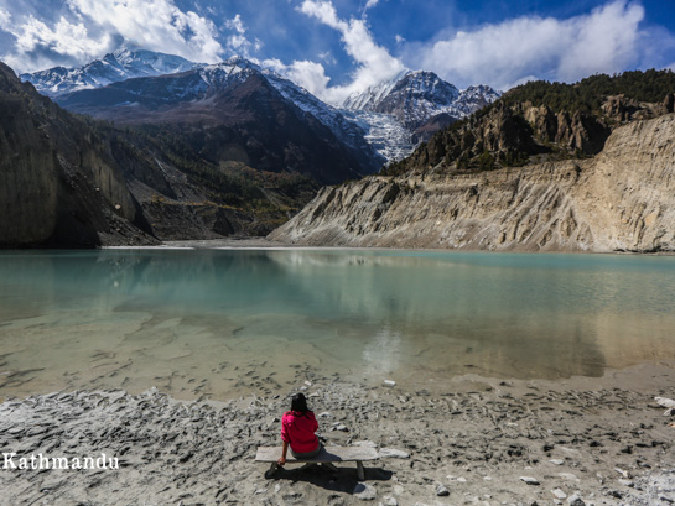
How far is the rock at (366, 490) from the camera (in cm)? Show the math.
Endpoints: (353, 491), (377, 491)
Actual size ≈ 28.8 cm
Apparent size = 377 − 353 = 24 px
Focal length ≈ 380 px
Depth = focal length × actual size / apparent size = 380 × 28.8 / 24 = 456.0 cm
